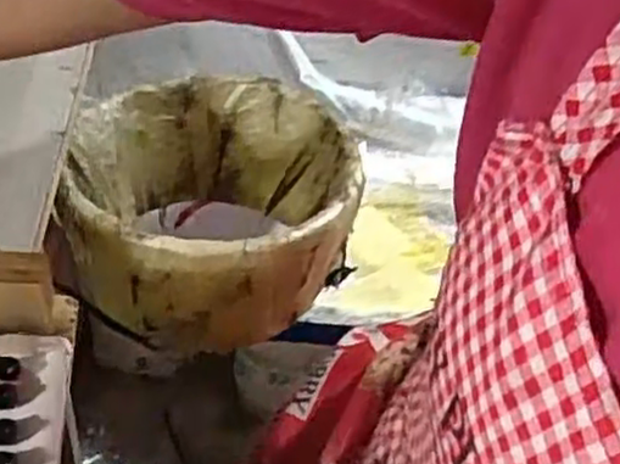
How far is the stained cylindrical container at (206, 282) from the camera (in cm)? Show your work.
Endpoints: (54, 203), (360, 203)
Physical size ≈ 19.6 cm
Size in pixels = 360 - 54 = 306 px
Focal length ≈ 870 px
Depth = focal length * physical size / size in pixels = 870 * 19.6 / 306 = 55.7 cm
